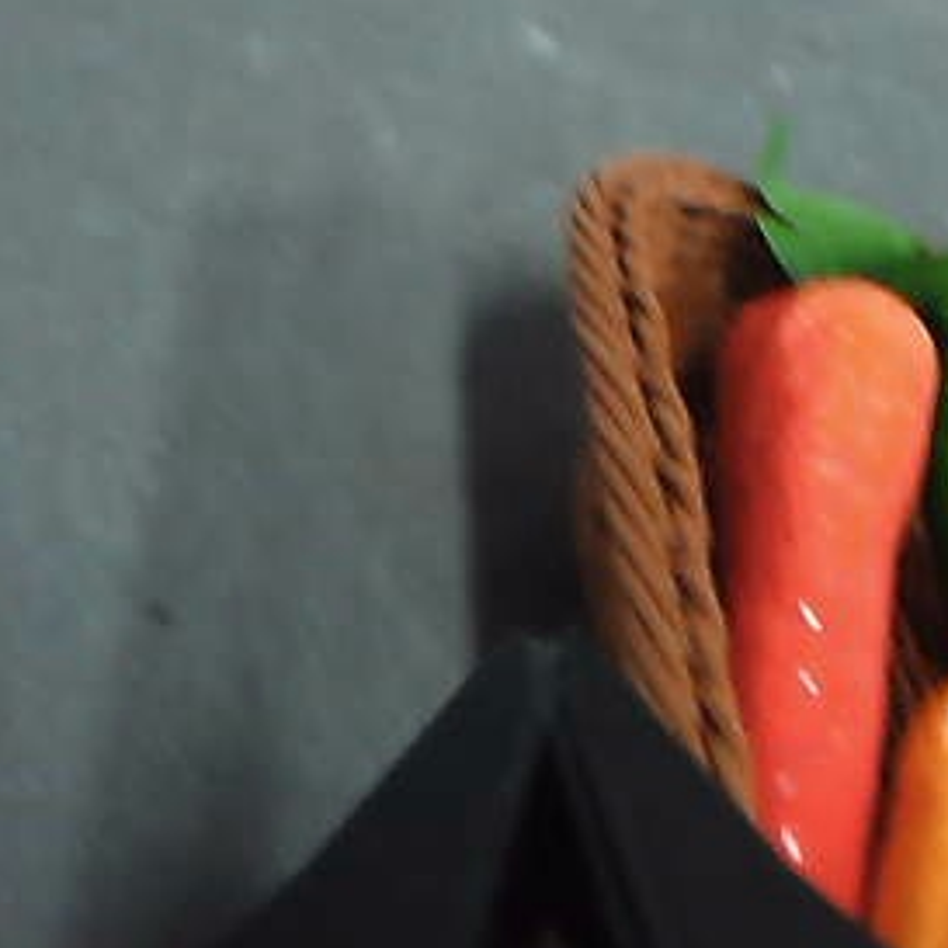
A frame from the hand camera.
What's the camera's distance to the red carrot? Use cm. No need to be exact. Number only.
28
